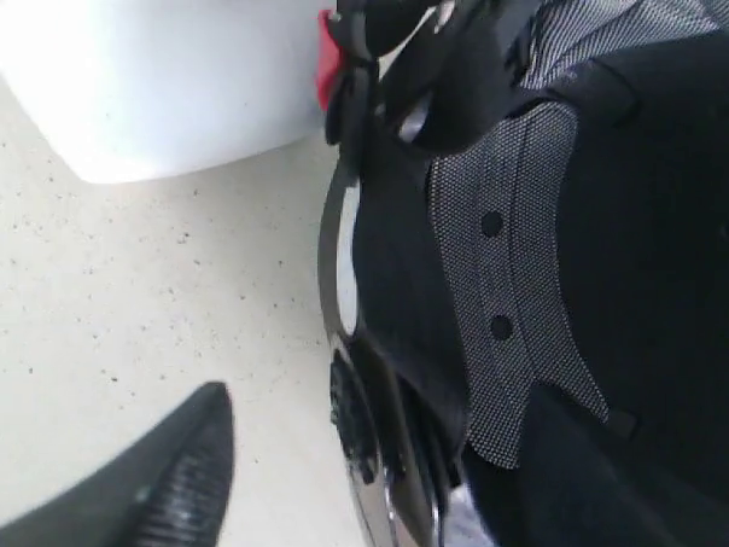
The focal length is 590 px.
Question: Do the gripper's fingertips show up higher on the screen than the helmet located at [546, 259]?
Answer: No.

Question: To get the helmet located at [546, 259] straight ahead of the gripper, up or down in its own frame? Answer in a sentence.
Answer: You'd move down.

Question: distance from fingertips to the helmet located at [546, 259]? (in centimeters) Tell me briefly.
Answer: roughly 19.5cm

